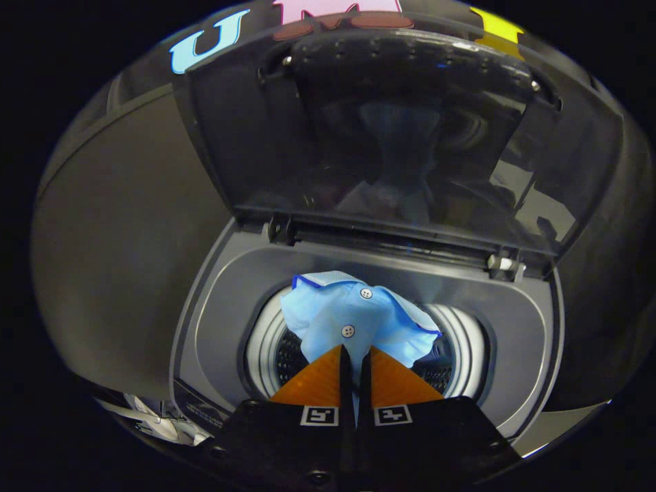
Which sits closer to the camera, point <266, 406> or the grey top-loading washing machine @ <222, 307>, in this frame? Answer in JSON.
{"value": "point <266, 406>"}
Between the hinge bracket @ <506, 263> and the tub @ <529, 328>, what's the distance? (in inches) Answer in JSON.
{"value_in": 3.2}
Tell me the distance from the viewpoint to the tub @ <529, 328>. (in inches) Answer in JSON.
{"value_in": 5.3}
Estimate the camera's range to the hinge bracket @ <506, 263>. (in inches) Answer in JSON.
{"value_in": 6.6}
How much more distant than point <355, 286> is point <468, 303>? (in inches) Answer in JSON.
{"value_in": 2.0}
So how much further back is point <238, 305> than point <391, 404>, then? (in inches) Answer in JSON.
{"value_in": 7.0}
